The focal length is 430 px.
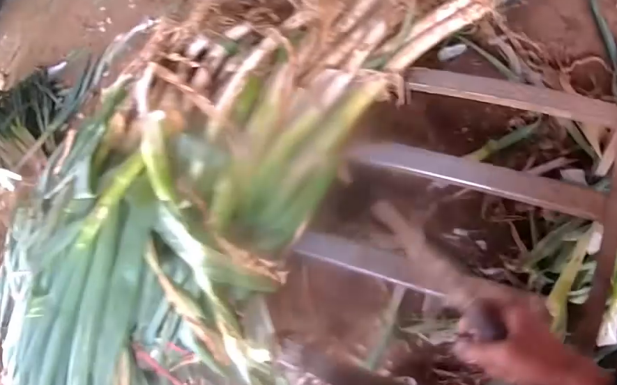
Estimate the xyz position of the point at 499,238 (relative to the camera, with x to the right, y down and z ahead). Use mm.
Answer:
(408, 99, 850)

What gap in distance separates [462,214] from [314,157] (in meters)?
0.419

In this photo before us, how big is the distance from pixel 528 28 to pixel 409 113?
0.454m

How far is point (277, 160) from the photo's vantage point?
628 millimetres

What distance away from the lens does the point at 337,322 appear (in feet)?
2.943

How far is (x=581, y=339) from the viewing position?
0.466m

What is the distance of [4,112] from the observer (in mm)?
1532

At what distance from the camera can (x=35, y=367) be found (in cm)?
51.8

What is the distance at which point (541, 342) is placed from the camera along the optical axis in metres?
0.325

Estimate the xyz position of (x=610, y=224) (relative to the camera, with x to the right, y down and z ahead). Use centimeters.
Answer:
(41.2, 4.4, 48.1)

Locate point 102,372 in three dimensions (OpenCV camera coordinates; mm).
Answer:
(-309, 257, 533)

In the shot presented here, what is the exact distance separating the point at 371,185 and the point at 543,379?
65.2 cm

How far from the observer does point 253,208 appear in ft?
2.012

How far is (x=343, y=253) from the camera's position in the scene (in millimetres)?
671

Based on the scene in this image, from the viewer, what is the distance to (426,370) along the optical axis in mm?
790
